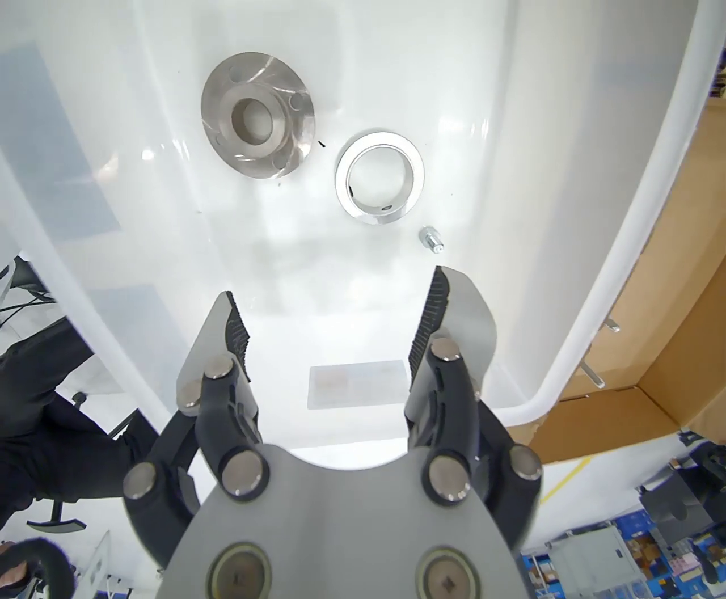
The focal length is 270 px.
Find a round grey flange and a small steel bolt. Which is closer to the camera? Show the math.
Round grey flange: at (258, 121), depth ~ 12.3 cm
Small steel bolt: at (431, 239), depth ~ 17.7 cm
Depths: 12.3 < 17.7
Closer to the camera: round grey flange
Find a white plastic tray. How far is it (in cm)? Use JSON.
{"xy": [624, 256], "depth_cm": 8.6}
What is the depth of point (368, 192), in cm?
16.4
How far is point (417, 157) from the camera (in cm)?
14.6
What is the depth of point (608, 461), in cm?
232.7
